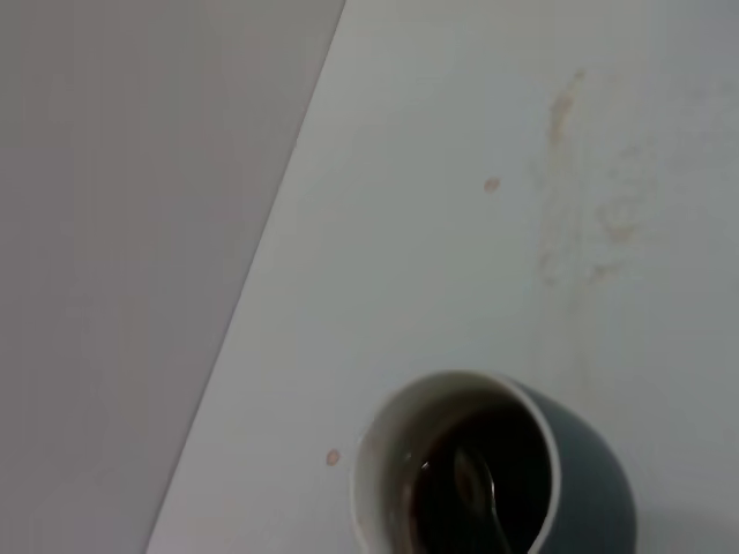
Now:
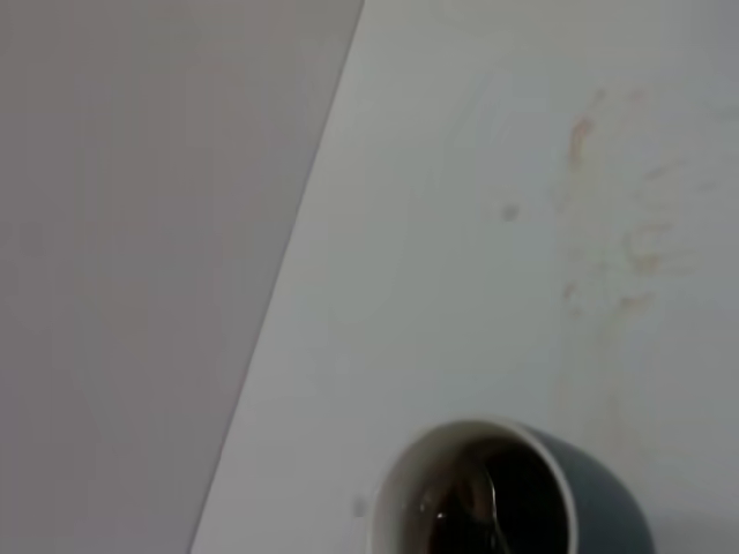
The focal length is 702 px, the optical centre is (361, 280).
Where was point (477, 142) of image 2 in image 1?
[462, 117]
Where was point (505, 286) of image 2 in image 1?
[483, 256]
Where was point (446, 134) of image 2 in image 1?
[432, 109]
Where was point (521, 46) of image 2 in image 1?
[509, 25]
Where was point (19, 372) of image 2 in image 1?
out of view
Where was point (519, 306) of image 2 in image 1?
[496, 275]
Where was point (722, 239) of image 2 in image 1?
[693, 212]
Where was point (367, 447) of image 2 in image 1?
[344, 408]
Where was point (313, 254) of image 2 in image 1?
[298, 223]
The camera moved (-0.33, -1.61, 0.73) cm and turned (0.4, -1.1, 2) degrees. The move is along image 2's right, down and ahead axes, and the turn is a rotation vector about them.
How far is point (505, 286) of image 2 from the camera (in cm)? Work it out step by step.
Same point in image 1: (483, 256)
Lens distortion: small
Corrected for the turn = (483, 256) rotated by (-0.4, 1.1, -2) degrees = (496, 256)
Parallax in y = 256 − 286 = -30 px
Pixels from centre = 256 − 280 = -24 px
Depth = (focal length × move down − pixels from centre × move ahead) ÷ parallax = (702 × (-1.61) − (-24) × 0.73) ÷ (-30) = (-1130.22 − (-17.52)) ÷ (-30) = -1112.7 ÷ (-30) = 37.1 cm
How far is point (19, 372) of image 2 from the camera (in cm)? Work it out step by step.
Same point in image 1: out of view, so can't triangulate
Estimated depth ≈ 33.8 cm
